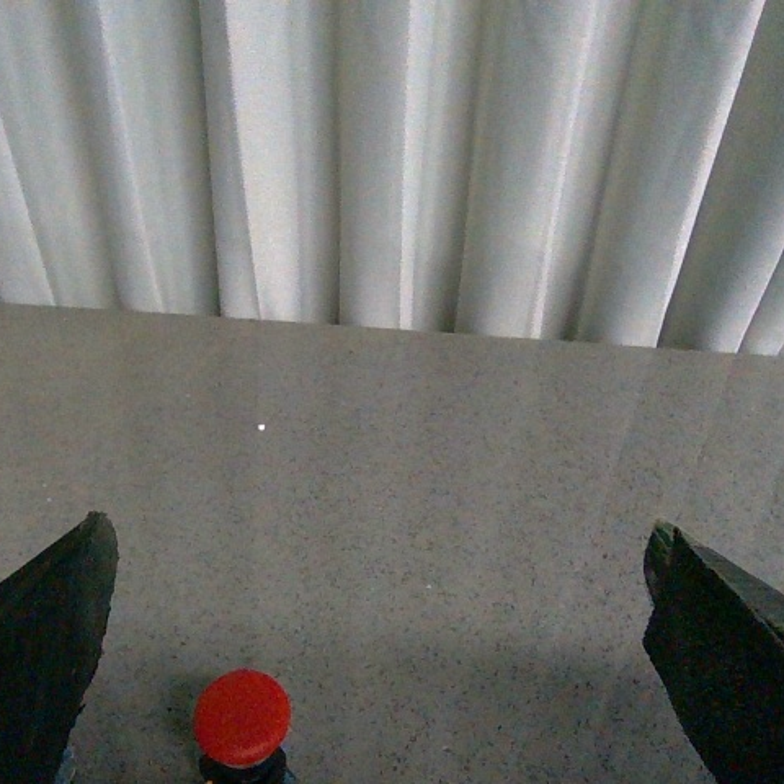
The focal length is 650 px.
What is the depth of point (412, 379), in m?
0.635
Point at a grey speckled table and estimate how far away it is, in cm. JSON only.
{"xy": [415, 492], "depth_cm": 48.6}
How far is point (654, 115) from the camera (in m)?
0.565
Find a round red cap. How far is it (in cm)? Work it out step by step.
Pixel: (244, 716)
Edges: (195, 718), (289, 718)
Size in pixels = 289 - 195 = 94 px
Actual size ≈ 3.7 cm
Depth = focal length * actual size / size in pixels = 650 * 3.7 / 94 = 25.6 cm
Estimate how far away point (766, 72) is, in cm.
53.9
